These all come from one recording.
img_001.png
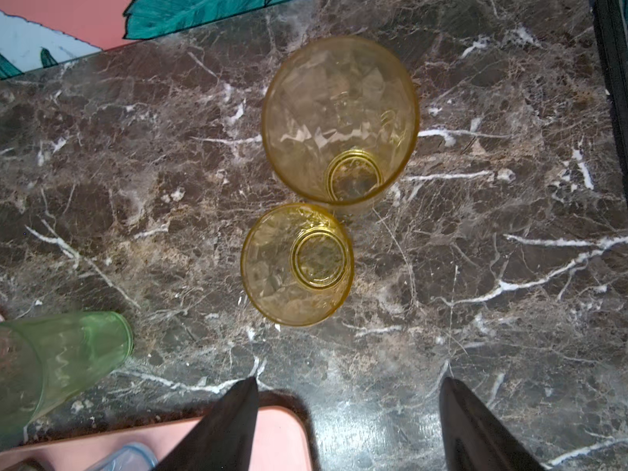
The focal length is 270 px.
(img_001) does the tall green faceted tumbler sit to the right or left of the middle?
left
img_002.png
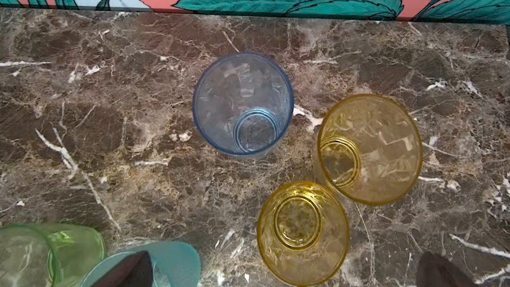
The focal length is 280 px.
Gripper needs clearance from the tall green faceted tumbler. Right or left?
right
